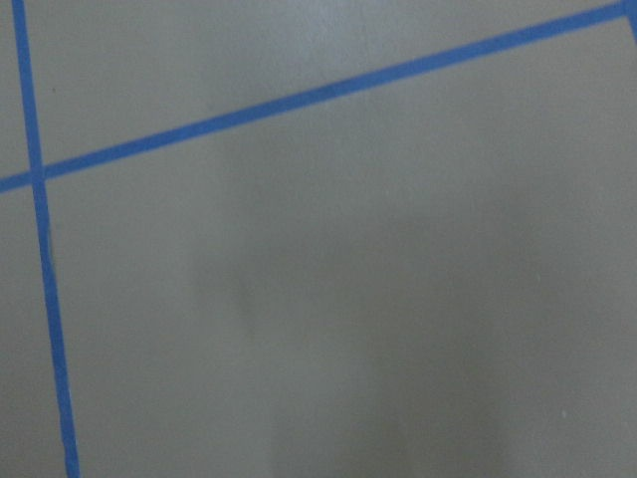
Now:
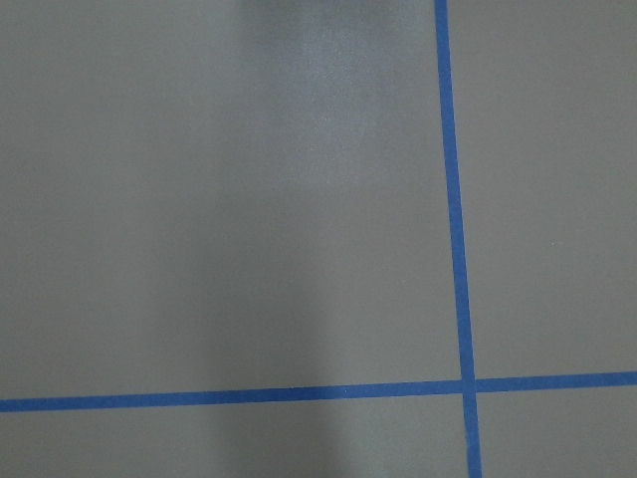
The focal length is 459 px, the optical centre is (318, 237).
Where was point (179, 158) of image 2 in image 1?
out of view
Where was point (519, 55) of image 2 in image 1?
out of view
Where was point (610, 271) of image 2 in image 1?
out of view
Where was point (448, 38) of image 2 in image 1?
out of view
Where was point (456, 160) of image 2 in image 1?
out of view
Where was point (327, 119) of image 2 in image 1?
out of view
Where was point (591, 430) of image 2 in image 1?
out of view
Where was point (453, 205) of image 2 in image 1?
out of view
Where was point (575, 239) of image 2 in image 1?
out of view
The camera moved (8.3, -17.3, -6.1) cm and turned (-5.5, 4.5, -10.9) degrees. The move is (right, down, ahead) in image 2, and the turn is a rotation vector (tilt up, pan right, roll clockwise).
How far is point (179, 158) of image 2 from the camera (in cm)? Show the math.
In image 1: out of view, so can't triangulate
Estimated depth ≈ 37.3 cm
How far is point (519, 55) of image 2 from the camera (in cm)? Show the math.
In image 1: out of view, so can't triangulate
Estimated depth ≈ 36.5 cm
